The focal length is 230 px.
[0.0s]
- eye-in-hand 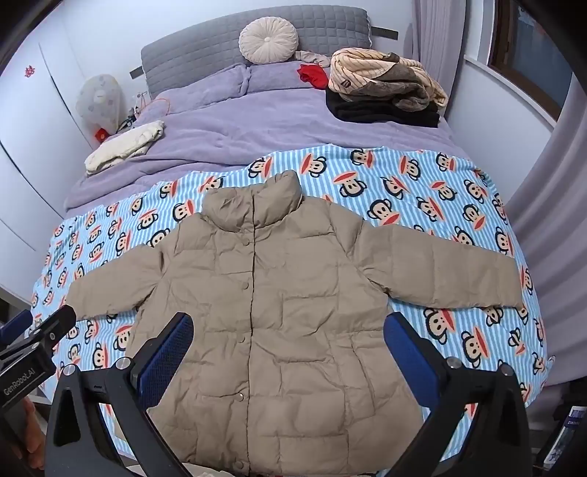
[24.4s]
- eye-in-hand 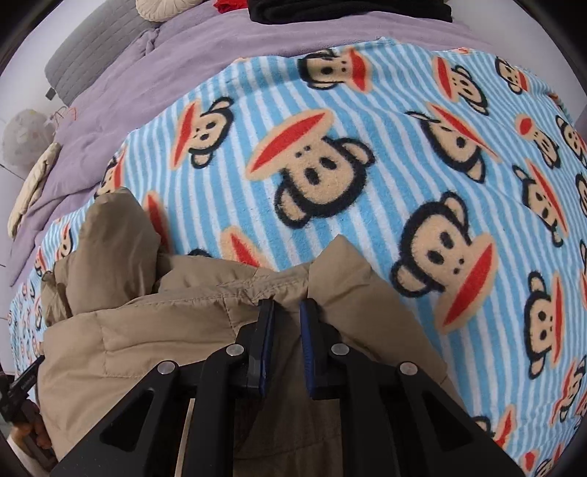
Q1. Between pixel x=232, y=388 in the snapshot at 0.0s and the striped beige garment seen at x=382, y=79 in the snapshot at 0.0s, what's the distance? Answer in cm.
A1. 93.0 cm.

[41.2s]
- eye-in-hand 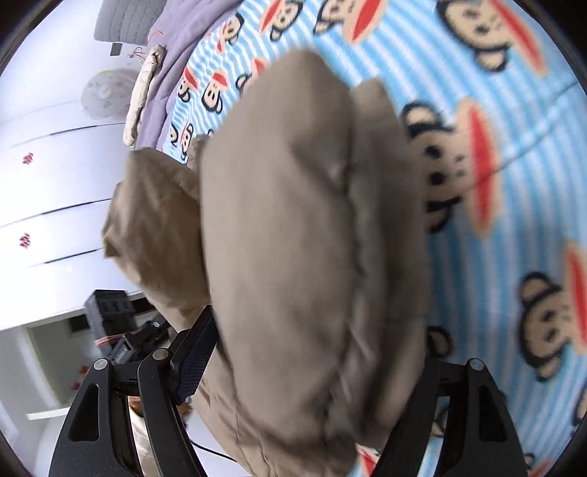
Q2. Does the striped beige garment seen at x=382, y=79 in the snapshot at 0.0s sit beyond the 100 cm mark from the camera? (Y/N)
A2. N.

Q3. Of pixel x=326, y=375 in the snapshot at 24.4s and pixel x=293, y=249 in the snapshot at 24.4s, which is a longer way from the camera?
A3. Pixel x=293, y=249 in the snapshot at 24.4s.

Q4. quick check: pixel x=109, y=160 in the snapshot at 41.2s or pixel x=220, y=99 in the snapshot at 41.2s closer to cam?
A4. Pixel x=220, y=99 in the snapshot at 41.2s.

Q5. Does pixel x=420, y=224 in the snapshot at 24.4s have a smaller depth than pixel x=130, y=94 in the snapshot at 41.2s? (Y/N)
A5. Y.

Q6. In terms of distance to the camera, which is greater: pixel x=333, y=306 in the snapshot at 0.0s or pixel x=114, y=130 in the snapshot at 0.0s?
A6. Pixel x=114, y=130 in the snapshot at 0.0s.

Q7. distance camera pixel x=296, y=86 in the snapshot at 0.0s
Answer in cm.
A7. 99.7 cm.

